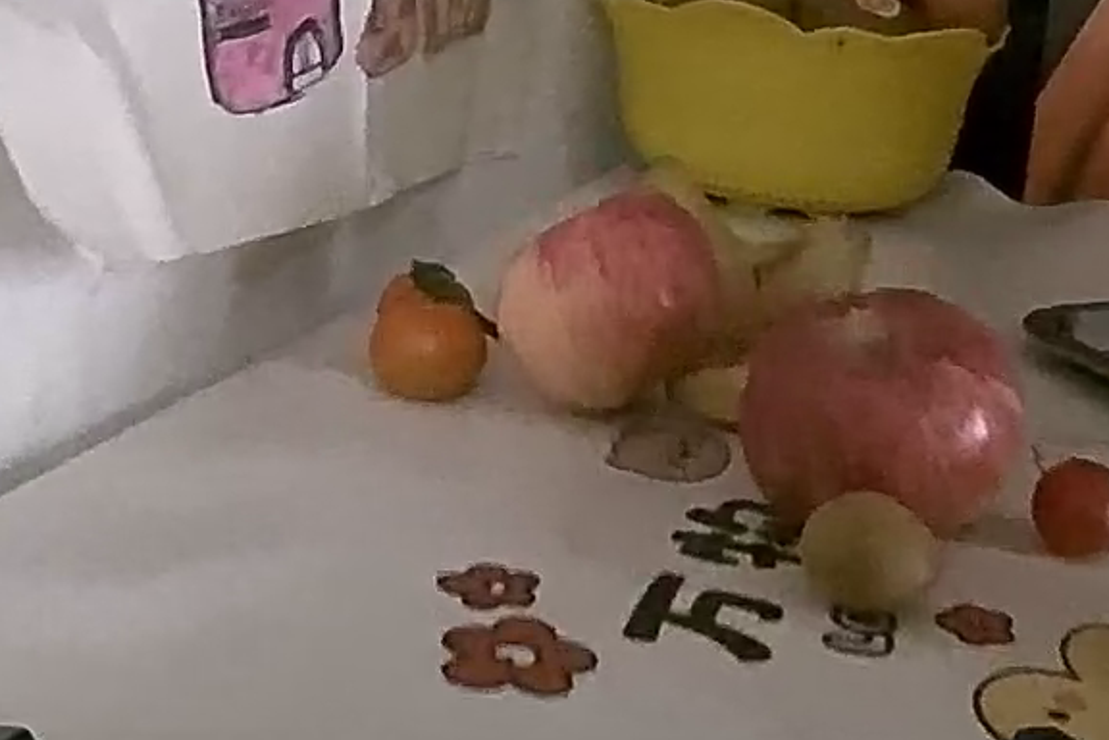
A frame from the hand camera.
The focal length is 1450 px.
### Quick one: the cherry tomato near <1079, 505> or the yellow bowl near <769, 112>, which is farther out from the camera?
The yellow bowl is the more distant one.

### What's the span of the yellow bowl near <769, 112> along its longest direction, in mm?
Maybe 171 millimetres.

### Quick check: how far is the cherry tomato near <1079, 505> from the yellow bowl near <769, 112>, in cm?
They're about 35.2 centimetres apart.

